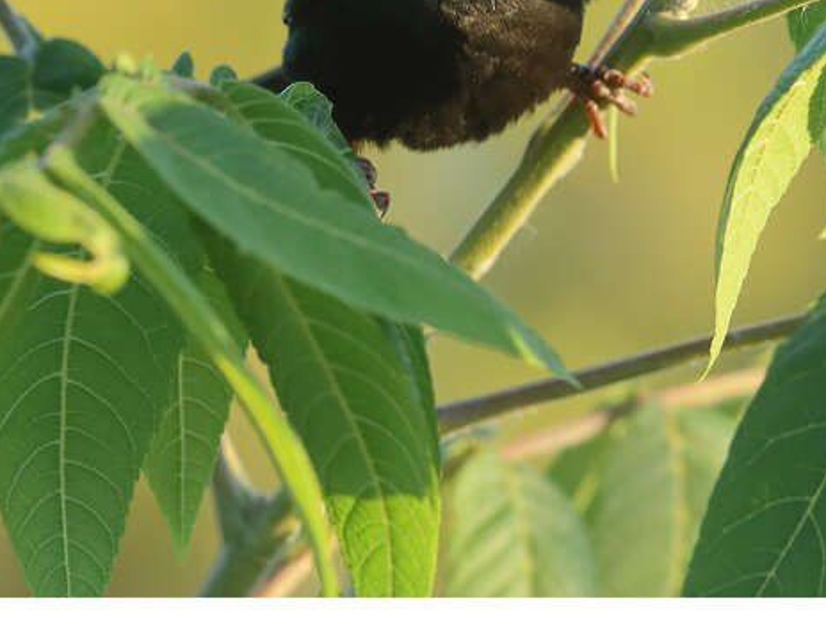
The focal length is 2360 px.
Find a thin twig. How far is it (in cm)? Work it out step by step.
Position in the image: (552, 445)
Endpoints: (253, 591), (762, 367)
Span in the image = sqrt((762 - 253)**2 + (591 - 367)**2) = 556 px
Physical span ~ 11.9 cm
Depth = focal length * physical span / span in the image = 2360 * 11.9 / 556 = 50.5 cm
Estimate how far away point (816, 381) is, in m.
0.41
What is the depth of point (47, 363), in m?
0.37
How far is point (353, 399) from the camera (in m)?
0.34
